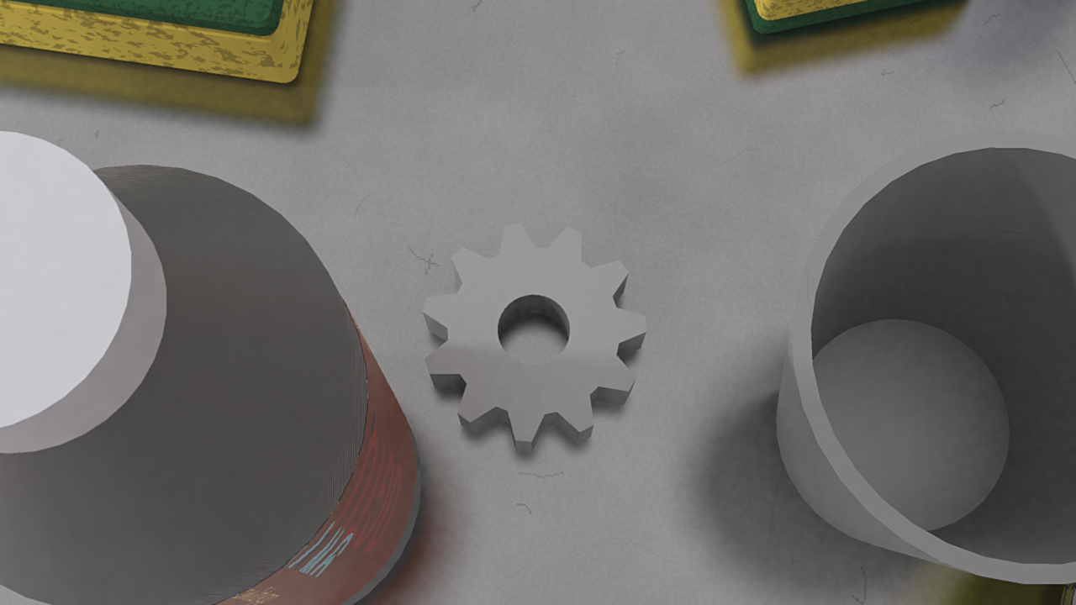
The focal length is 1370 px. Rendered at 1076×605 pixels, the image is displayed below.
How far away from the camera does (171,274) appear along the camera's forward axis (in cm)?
15.1

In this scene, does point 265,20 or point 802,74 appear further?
point 802,74

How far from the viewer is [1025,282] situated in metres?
0.263

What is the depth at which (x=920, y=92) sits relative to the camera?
0.312 metres

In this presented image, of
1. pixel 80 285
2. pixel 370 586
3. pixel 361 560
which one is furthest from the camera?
pixel 370 586

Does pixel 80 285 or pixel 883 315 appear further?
pixel 883 315

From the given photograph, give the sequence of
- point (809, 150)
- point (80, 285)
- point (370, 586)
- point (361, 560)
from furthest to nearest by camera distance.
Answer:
point (809, 150) → point (370, 586) → point (361, 560) → point (80, 285)

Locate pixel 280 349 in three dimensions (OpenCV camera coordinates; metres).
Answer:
(-0.031, 0.006, 0.166)

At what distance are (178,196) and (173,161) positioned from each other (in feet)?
0.472

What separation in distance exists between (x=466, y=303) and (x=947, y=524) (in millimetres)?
110

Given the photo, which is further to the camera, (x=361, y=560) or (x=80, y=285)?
(x=361, y=560)

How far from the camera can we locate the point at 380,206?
30.5 centimetres

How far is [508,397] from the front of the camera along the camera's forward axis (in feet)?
0.913

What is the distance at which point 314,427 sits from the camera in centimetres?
17.2

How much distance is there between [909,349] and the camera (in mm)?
293

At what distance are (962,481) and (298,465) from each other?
0.547 feet

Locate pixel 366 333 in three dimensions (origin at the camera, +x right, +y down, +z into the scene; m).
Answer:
(-0.037, 0.007, 0.298)

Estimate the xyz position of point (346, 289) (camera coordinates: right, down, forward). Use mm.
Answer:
(-42, -3, 300)

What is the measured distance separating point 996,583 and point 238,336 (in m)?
0.190

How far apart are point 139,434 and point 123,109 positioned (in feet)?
0.587

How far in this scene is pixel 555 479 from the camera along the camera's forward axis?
11.42 inches

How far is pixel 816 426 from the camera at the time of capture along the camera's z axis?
0.701ft

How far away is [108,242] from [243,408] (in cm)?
3.5
